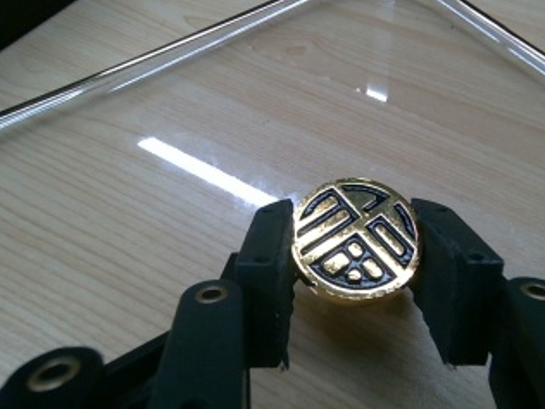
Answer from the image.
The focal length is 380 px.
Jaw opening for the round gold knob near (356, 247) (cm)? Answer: That'd be about 2.7 centimeters.
